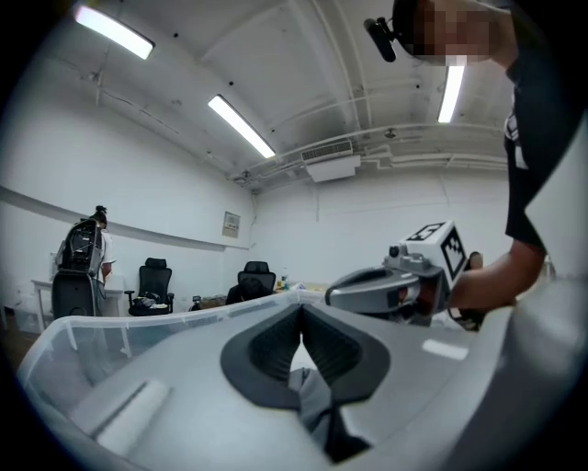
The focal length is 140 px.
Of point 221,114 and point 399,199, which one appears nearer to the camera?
point 221,114

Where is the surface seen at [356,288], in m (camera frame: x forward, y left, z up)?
(0.133, -0.061, -0.056)

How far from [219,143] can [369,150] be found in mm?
2846

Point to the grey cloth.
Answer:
(317, 415)

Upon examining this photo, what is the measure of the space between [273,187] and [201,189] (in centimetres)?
174.0

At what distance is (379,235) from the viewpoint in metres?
2.30

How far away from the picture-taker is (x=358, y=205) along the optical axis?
2572 mm

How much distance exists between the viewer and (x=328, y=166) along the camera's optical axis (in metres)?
2.32

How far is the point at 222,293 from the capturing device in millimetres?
2753

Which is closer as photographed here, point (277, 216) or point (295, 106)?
point (295, 106)

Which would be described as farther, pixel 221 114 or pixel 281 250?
pixel 281 250

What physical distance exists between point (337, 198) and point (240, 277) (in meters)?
2.35

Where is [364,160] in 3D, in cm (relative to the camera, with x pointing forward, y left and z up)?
(212.2, -118.1, 130.6)

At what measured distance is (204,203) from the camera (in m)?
2.48

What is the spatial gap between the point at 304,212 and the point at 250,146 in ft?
5.97

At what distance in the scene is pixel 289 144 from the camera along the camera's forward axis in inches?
100.53

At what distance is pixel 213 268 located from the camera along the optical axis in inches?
103.66

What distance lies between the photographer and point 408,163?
5.985 feet
